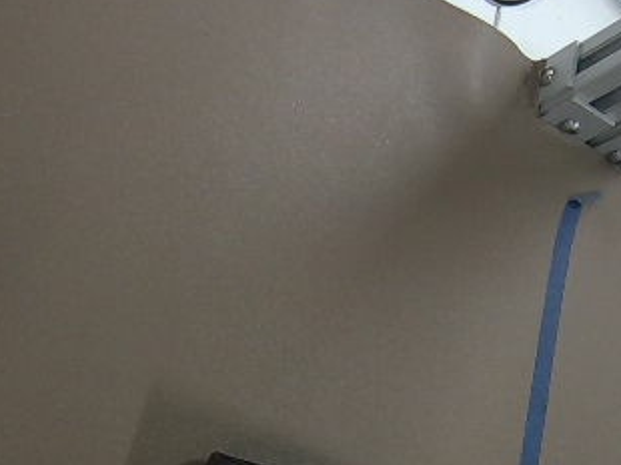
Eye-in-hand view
Operator: What's the camera depth reading for the surface at 449,221, in mm?
Robot: 398 mm
Operator: Please estimate how far the surface at 47,305 lies from the surface at 69,65. [mm]
Robot: 87 mm
Operator: Give the depth of the surface at 523,107 relative to the camera. [mm]
Robot: 437 mm
Operator: Any idea how far the surface at 449,221 is from the surface at 521,341, in mm?
Robot: 61 mm
Operator: Depth estimate for the surface at 47,305, please. [mm]
Robot: 304 mm
Operator: Order the surface at 69,65 and the surface at 521,341 by distance to the camera: which is closest?
Robot: The surface at 69,65
Operator: Estimate the real-world distance between the surface at 493,83 and the surface at 523,107. [mm]
Robot: 19 mm
